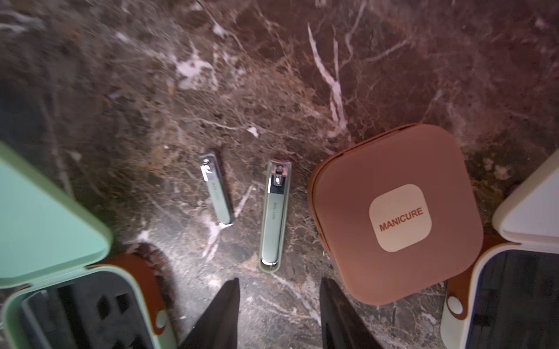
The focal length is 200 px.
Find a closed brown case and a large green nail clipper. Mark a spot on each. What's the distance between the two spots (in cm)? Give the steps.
Closed brown case: pixel (396, 217), depth ≈ 13.7 cm
Large green nail clipper: pixel (274, 215), depth ≈ 15.2 cm
Difference in the image plane ≈ 8.6 cm
Depth difference = 15.2 - 13.7 = 1.5 cm
Total distance = √(difference in the image plane² + depth difference²) = √(8.6² + 1.5²) = 8.7 cm
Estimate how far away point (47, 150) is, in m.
0.155
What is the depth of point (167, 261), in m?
0.165
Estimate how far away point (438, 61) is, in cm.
15.6
